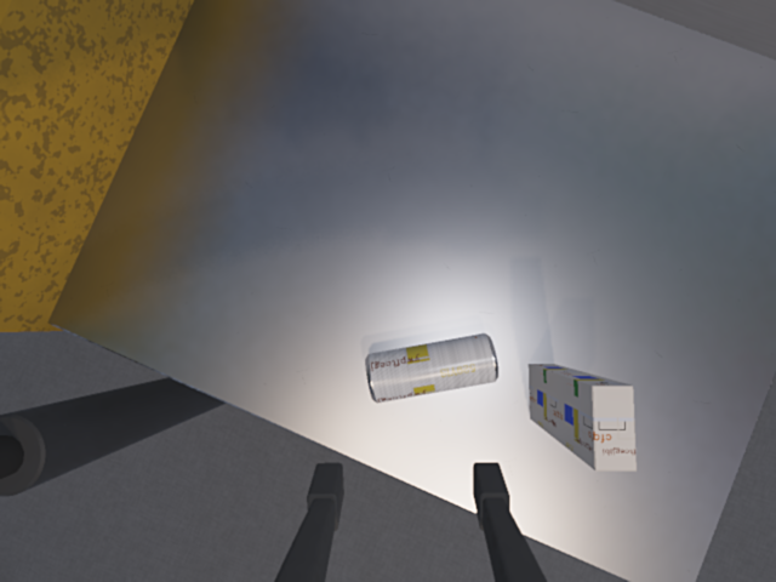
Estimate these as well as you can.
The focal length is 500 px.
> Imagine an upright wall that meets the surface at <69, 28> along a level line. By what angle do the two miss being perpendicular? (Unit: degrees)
90 deg
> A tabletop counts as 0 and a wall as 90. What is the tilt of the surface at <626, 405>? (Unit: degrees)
1 deg
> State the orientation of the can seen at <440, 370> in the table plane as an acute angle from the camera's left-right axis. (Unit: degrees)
10 deg
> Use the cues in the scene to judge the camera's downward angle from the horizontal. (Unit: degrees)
85 deg
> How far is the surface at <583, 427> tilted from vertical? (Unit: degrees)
0 deg
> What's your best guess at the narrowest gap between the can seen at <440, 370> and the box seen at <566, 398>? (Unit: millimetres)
38 mm
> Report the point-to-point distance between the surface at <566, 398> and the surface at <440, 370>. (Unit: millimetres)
129 mm
